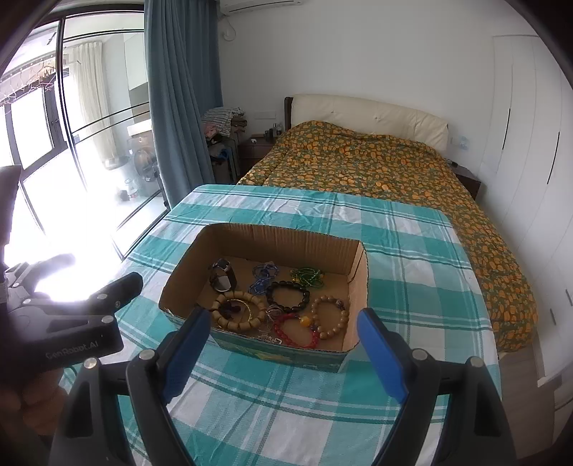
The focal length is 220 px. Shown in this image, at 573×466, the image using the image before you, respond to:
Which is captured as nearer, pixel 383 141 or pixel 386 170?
pixel 386 170

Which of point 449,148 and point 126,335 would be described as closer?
point 126,335

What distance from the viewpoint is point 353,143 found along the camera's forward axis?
171.8 centimetres

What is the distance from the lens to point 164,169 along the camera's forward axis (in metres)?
1.539

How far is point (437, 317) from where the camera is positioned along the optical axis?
320 mm

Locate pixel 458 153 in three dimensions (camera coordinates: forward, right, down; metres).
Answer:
(1.724, 1.995, -1.066)

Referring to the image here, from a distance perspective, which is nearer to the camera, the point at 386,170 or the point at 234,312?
the point at 234,312

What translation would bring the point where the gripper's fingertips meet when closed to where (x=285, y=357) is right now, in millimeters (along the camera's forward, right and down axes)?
(137, 2, 107)

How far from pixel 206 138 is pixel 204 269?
1864mm

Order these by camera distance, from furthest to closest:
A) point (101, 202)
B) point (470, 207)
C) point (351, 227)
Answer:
point (101, 202) → point (470, 207) → point (351, 227)

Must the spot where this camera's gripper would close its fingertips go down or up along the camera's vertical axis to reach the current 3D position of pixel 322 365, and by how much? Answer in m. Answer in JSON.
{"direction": "down", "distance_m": 0.120}

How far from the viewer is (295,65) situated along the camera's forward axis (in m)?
1.672

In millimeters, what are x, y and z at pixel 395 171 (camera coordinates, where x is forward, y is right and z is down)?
(1486, 886, -595)

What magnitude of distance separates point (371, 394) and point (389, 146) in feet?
6.579

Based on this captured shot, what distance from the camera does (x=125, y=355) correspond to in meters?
0.287

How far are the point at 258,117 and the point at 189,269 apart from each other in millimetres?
2361

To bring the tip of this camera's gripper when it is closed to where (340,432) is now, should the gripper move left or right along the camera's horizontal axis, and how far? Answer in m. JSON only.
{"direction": "right", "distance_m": 0.076}

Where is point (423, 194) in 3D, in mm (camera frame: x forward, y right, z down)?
(1232, 952, -363)

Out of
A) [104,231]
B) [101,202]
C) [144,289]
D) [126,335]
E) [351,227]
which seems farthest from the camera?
[101,202]

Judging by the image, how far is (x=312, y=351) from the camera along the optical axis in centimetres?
23.0

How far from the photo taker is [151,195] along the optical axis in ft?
6.286

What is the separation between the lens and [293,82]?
1812mm

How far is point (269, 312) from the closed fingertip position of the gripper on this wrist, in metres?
0.229

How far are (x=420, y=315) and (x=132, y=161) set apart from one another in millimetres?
2930

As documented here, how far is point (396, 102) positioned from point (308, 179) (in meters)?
1.449

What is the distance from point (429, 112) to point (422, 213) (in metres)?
1.969

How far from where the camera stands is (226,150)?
206.9 cm
